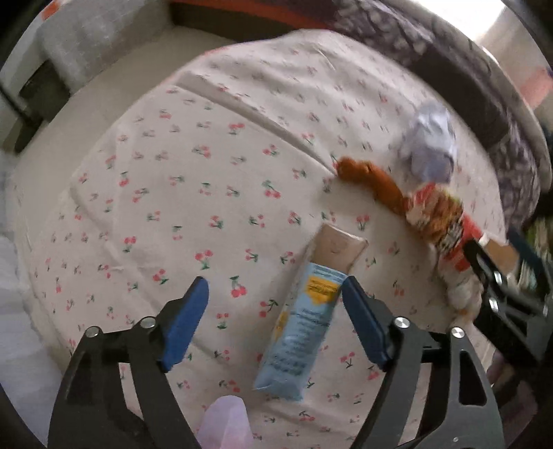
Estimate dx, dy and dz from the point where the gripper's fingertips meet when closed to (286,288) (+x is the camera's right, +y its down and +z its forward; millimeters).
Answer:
(8, 16, 38)

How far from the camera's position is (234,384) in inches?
5.62

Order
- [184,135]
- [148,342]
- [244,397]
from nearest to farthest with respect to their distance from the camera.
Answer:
1. [148,342]
2. [244,397]
3. [184,135]

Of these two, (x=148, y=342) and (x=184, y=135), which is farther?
(x=184, y=135)

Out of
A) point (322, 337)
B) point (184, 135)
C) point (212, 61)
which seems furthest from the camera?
point (212, 61)

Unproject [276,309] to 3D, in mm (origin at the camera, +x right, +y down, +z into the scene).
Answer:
(0, 68, 163)

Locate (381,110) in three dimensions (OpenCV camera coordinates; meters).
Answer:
(0.143, -0.159, 0.234)

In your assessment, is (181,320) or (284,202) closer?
(181,320)

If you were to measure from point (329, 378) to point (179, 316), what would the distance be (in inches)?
6.01

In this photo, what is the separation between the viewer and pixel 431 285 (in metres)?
0.184

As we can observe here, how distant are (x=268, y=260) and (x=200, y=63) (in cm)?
28.0

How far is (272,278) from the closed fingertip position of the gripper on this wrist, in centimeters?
4.0

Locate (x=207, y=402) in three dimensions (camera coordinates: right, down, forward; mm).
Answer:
(-62, 157, 134)

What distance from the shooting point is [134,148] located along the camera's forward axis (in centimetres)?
18.1

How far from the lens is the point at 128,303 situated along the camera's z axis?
0.148 m

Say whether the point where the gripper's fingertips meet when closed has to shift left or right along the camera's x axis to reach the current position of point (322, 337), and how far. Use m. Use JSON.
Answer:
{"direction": "right", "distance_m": 0.027}

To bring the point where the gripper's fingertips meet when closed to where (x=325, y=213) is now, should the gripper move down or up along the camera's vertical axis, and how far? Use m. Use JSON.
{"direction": "up", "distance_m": 0.047}

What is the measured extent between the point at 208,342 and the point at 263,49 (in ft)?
1.302

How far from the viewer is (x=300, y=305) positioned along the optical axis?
0.382ft

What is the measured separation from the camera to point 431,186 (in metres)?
0.169

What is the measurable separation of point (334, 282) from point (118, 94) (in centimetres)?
92.6

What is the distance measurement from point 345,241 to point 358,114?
182 millimetres

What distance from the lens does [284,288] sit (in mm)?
169

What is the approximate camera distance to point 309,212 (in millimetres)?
187

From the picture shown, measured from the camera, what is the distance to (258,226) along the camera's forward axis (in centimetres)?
17.9

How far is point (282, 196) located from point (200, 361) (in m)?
0.162

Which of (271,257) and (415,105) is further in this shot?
(415,105)
